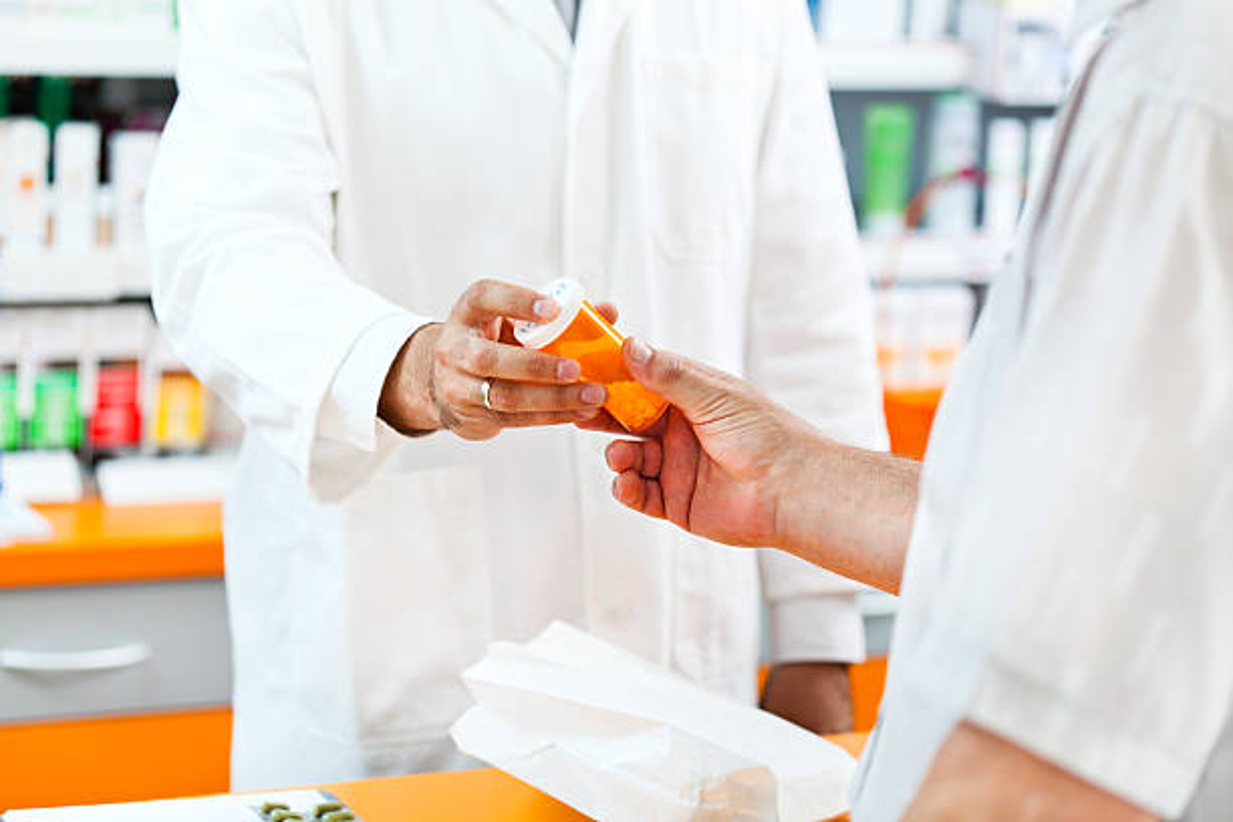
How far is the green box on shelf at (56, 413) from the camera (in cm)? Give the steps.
Edges: (56, 366), (56, 449)
True size ≈ 13.9 cm
Size in pixels = 449 - 366 = 83 px
Focal length ≈ 1520 px
Distance = focal length * true size / size in pixels = 1520 * 13.9 / 83 = 254.6 cm
